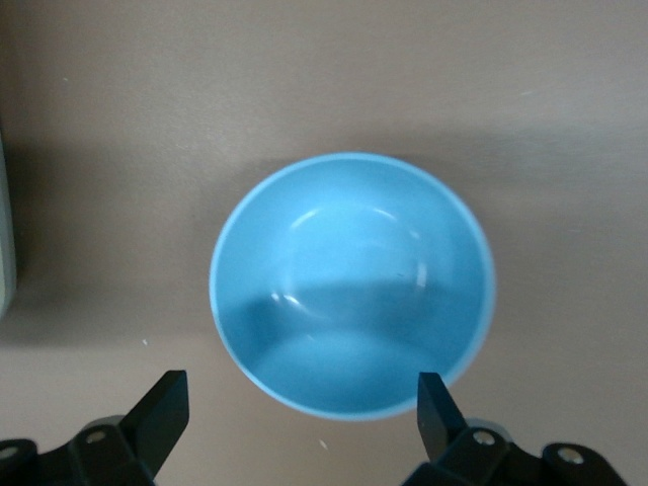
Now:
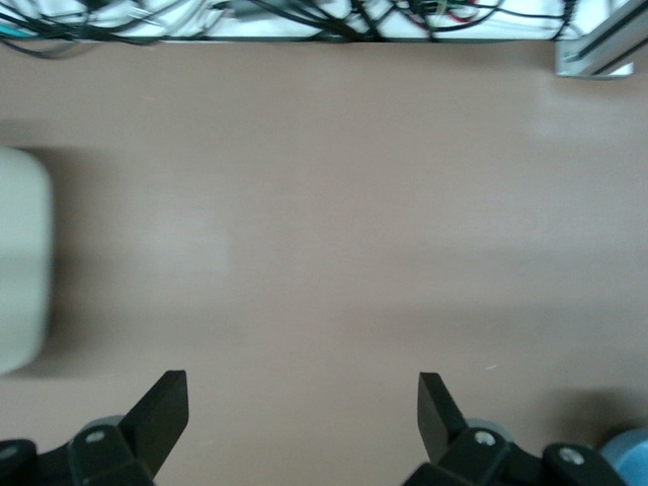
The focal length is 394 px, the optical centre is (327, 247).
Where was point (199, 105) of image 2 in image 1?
out of view
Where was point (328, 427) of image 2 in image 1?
[535, 423]
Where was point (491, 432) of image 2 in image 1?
on the gripper
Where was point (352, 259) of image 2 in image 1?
[630, 119]
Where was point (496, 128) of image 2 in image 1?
out of view
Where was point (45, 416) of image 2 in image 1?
[46, 408]
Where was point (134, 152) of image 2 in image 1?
out of view
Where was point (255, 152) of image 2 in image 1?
out of view
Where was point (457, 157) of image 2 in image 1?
out of view
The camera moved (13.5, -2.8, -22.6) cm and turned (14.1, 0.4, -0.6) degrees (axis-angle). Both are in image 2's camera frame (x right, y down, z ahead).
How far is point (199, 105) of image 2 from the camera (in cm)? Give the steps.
Match in image 1: out of view, so can't triangulate
Depth: about 45.2 cm
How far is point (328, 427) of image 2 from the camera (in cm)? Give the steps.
Match in image 1: (535, 423)
Lens distortion: small
Without the rotation = (535, 423) rotated by (-14.1, -0.4, 0.6) degrees = (562, 558)
Disparity in x = 562 - 328 = 234 px
Pixels from centre = 562 - 327 = 235 px
Depth = (focal length * move right - pixels from centre * move ahead) / disparity = (394 * 13.5 - 235 * (-22.6)) / 234 = (5319 - (-5311)) / 234 = 10630 / 234 = 45.4 cm
